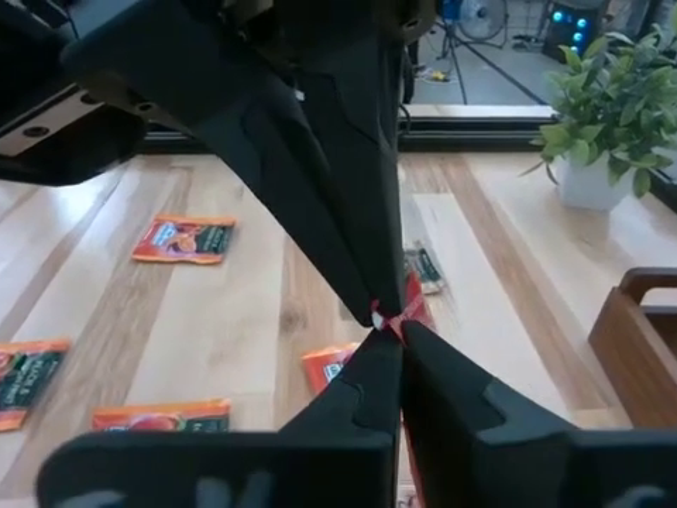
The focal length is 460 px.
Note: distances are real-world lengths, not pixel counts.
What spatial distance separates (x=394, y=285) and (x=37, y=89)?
10.3 centimetres

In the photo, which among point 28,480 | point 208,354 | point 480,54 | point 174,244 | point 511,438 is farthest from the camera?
point 480,54

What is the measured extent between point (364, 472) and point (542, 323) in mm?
330

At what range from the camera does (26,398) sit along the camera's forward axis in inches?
10.64

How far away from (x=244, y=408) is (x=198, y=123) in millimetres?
210

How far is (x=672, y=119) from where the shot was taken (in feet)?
1.222

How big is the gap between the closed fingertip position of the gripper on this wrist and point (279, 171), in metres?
0.047

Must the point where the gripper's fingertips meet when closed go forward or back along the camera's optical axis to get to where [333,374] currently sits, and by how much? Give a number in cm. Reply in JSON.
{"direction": "forward", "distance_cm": 17.5}

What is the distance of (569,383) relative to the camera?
286mm

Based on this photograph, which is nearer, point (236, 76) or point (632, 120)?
point (236, 76)

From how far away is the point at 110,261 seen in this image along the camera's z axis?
380 mm

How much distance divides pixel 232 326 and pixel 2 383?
0.137m

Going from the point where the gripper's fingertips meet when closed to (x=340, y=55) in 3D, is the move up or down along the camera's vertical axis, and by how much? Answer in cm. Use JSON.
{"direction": "up", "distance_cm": 5.9}

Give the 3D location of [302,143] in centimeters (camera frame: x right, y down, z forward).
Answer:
(-0.8, -2.5, 10.2)

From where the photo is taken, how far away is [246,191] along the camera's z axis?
0.479 metres

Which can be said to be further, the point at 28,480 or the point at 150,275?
the point at 150,275

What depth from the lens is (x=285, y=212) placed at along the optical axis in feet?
0.327

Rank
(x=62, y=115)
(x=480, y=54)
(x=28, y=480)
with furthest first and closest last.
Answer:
(x=480, y=54)
(x=28, y=480)
(x=62, y=115)

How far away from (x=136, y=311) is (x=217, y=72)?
0.924ft

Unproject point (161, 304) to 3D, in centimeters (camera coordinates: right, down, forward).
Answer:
(-13.0, 3.7, 34.0)

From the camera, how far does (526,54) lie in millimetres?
4264

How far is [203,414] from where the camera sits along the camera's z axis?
0.860 ft

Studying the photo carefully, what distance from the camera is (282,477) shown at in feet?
0.119

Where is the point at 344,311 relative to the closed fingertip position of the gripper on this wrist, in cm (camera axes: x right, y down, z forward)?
(-1.0, 2.3, 22.9)

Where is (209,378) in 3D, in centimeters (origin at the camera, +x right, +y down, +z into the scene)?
(-8.0, 7.7, 28.6)

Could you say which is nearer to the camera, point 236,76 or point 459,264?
point 236,76

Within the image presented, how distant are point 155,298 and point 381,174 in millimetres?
294
